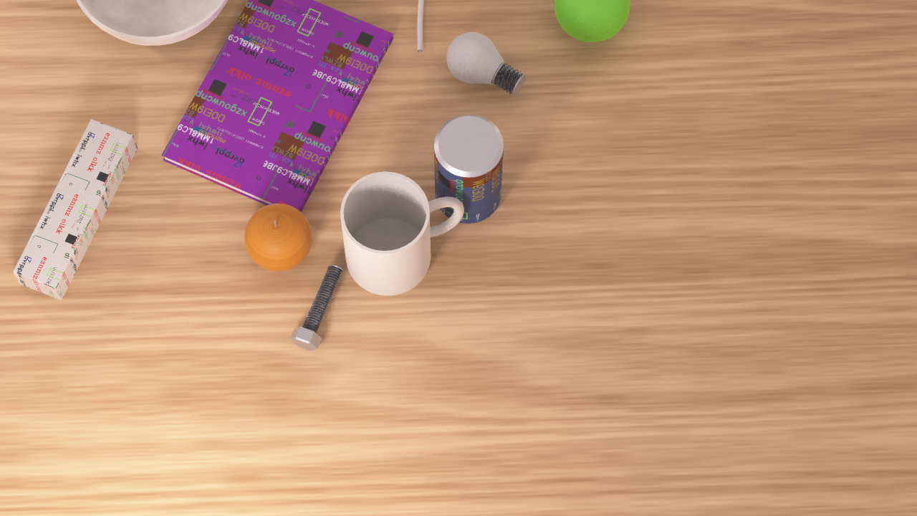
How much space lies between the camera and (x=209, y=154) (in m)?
2.171

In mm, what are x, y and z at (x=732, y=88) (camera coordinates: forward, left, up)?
(2214, -279, 172)

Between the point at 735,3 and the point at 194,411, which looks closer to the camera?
the point at 194,411

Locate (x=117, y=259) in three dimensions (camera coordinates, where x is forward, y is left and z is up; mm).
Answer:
(2144, 336, -2)

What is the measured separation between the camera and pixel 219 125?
218.3 centimetres

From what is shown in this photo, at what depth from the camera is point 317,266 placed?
7.026ft

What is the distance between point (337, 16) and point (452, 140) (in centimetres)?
24.9

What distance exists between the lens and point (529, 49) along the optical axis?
2.230m

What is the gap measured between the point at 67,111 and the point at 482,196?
0.441 meters

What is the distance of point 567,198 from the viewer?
7.116 feet

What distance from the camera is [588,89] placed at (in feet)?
7.263

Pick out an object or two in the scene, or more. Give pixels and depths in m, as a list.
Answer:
- book (278, 99): 2.194 m
- mug (388, 226): 2.153 m

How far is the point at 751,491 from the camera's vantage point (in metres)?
2.057

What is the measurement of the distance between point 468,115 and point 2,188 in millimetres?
481

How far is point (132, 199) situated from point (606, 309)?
0.483 metres

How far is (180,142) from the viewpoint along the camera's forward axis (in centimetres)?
217.6
